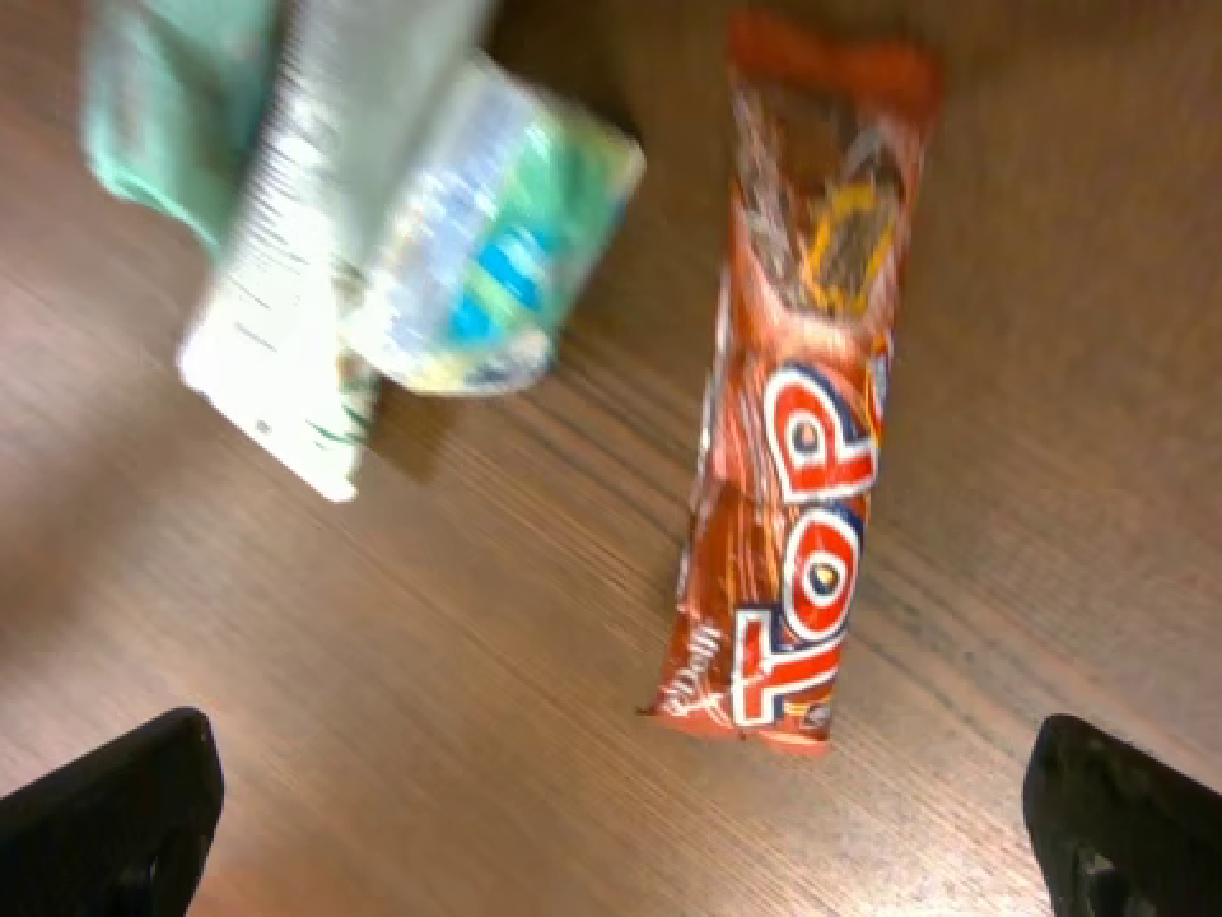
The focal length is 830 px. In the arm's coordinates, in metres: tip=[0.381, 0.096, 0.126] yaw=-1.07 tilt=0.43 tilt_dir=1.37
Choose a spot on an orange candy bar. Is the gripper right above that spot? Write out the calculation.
Orange candy bar: pixel (808, 485)
Spot straight below the gripper: (778, 533)
Offset right in the picture ~ 0.007 m
Offset up in the picture ~ 0.013 m
Picture right, in the arm's axes = (cos(yaw), sin(yaw)) = (cos(-1.07), sin(-1.07)) = (0.480, -0.877)
Picture up, in the arm's axes = (-sin(yaw), cos(yaw)) = (0.877, 0.480)
Move = offset right * picture right + offset up * picture up = 0.007 * (0.480, -0.877) + 0.013 * (0.877, 0.480) = (0.015, 0.000) m
New position = tip + move = (0.381, 0.096) + (0.015, 0.000) = (0.396, 0.096) m
Length of the move = sqrt(0.015**2 + 0.000**2) = 0.015 m
Lined up (within 0.02 m)? 0.015 < 0.02, so yes
